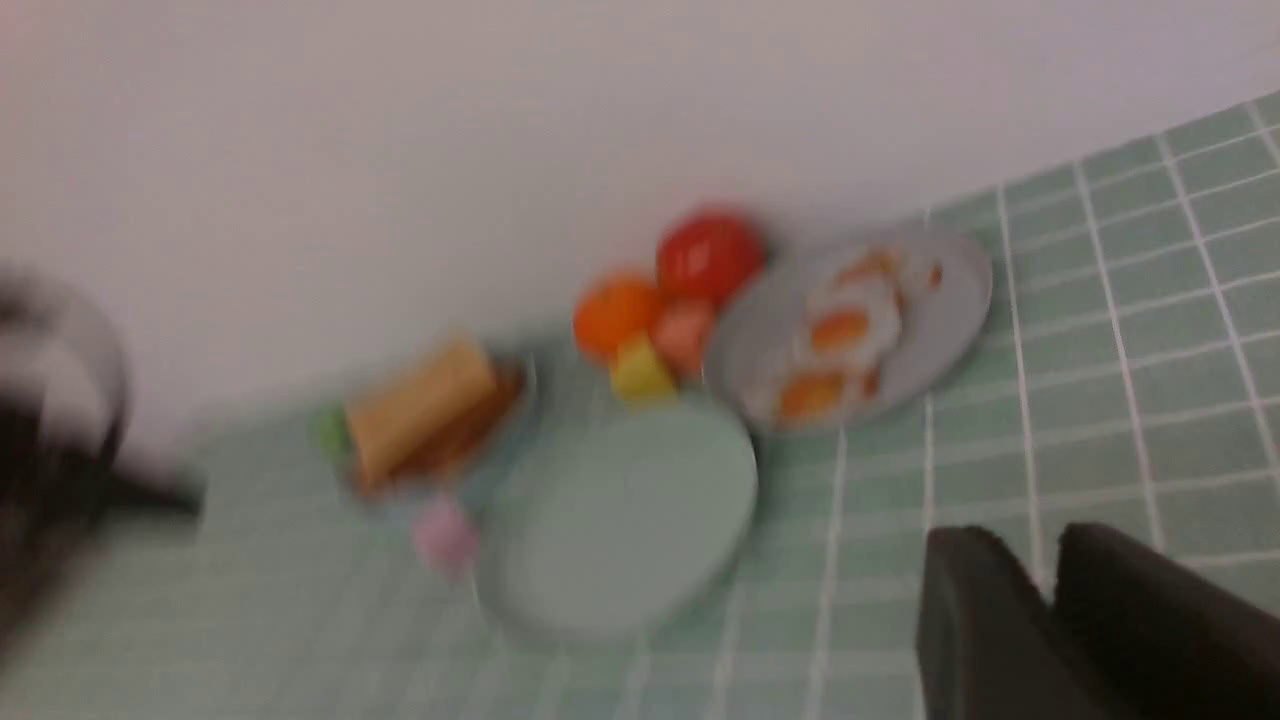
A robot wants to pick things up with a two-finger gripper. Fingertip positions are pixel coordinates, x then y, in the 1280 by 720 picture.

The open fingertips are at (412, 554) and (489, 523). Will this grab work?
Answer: Yes

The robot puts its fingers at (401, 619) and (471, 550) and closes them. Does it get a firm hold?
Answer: No

